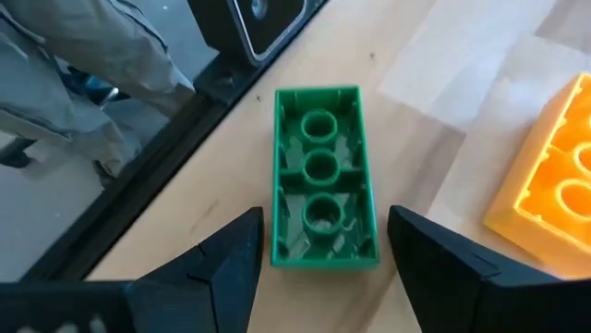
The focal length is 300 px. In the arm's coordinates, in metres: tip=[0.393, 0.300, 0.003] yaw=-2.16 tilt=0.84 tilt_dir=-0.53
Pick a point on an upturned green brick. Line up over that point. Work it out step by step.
Upturned green brick: pixel (322, 192)
Where the gripper would land: (329, 218)
Gap right in the picture ≈ -0.002 m
Gap up in the picture ≈ 0.007 m
Picture right, in the arm's axes = (cos(yaw), sin(yaw)) = (cos(-2.16), sin(-2.16)) = (-0.556, -0.831)
Picture up, in the arm's axes = (-sin(yaw), cos(yaw)) = (0.831, -0.556)
Move = gap right · picture right + gap up · picture up = -0.002 · (-0.556, -0.831) + 0.007 · (0.831, -0.556) = (0.007, -0.002) m
Target = tip + move = (0.393, 0.300) + (0.007, -0.002) = (0.400, 0.298) m
Distance to move = √(0.007² + (-0.002)²) = 0.007 m
Already lined up (within 0.02 m)? 0.007 < 0.02, so yes
